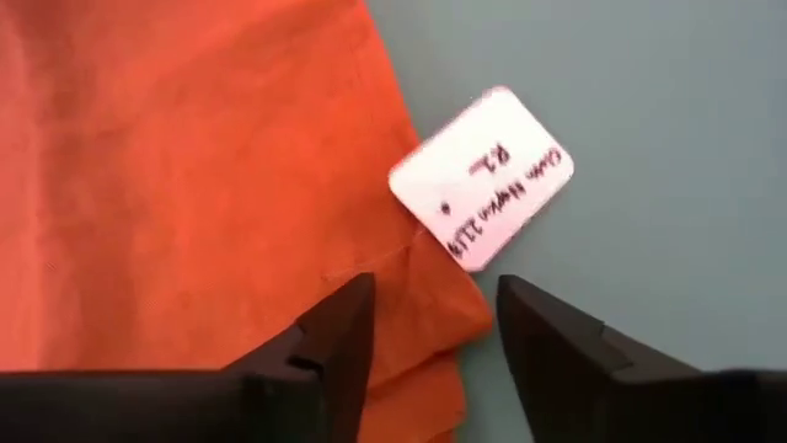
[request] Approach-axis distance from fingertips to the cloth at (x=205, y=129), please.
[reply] 1.3 in ahead.
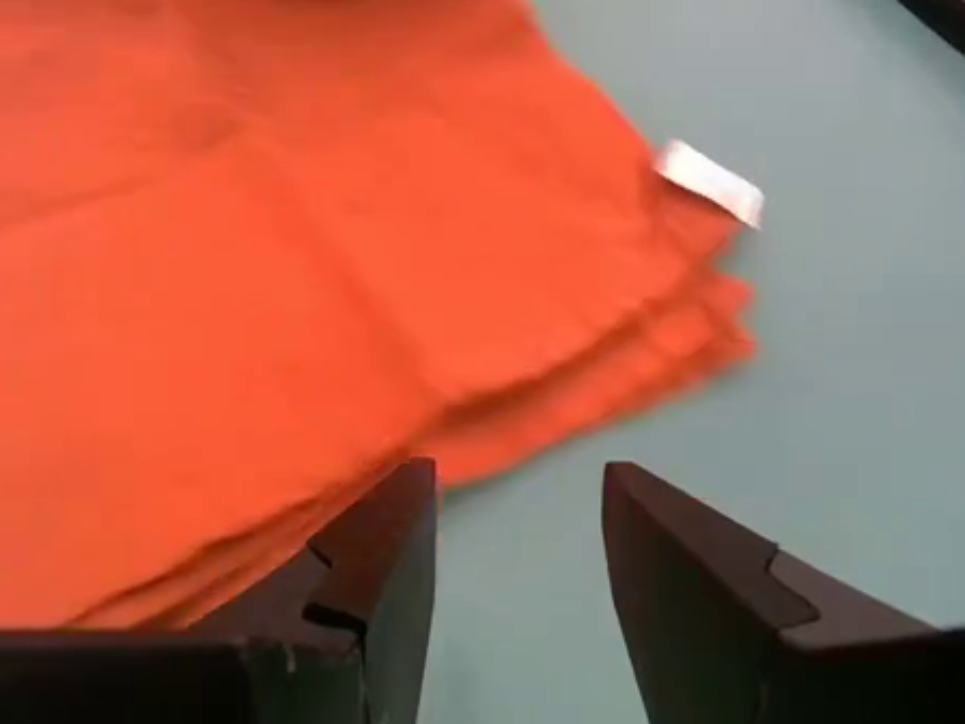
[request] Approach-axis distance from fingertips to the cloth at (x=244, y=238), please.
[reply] 4.3 in ahead.
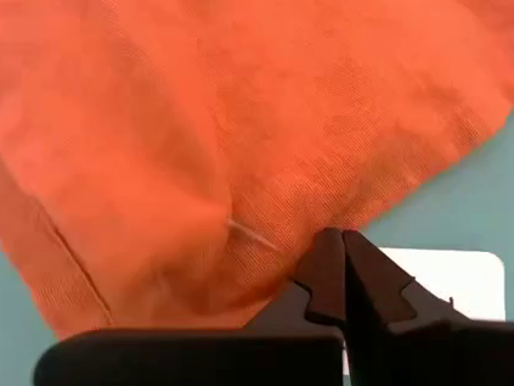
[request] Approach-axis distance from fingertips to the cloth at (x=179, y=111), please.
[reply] 1.0 in ahead.
